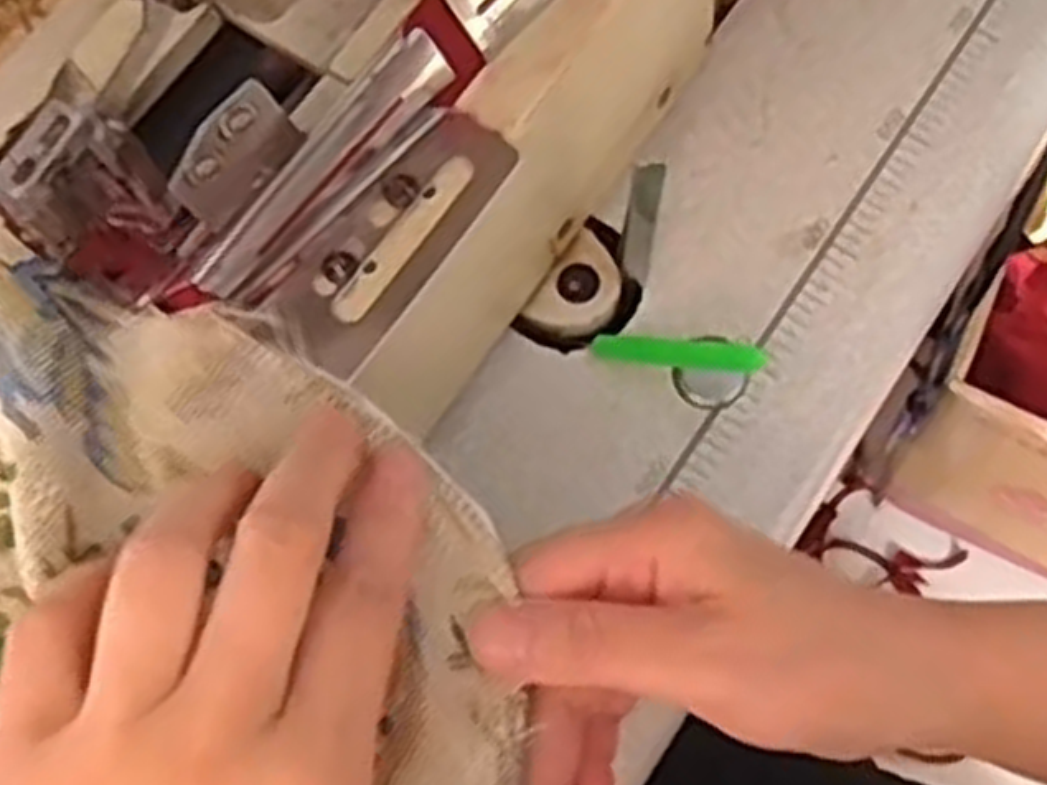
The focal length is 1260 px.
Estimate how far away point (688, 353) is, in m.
0.389
